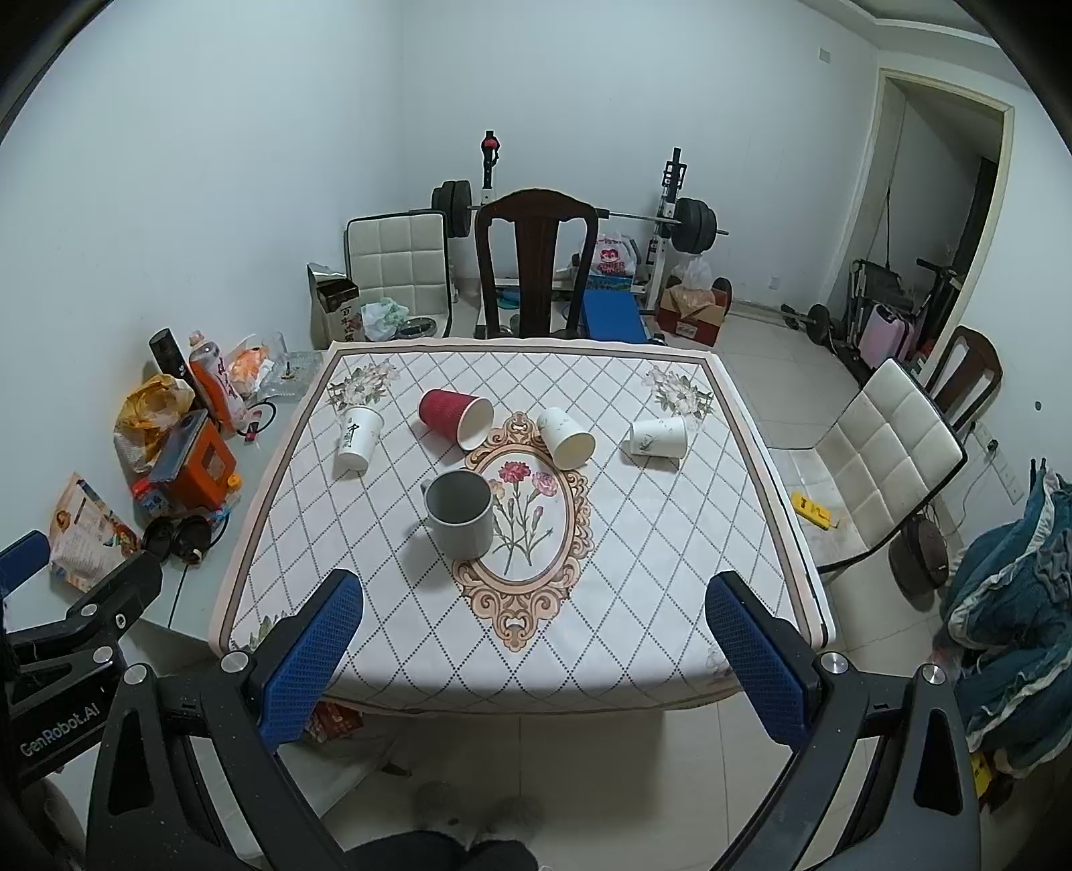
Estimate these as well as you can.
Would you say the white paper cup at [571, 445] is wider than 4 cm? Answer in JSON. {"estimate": true}
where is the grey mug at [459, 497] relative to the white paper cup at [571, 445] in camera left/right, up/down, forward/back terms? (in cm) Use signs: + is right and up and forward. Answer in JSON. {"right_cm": -15.4, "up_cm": -6.9, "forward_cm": -10.4}
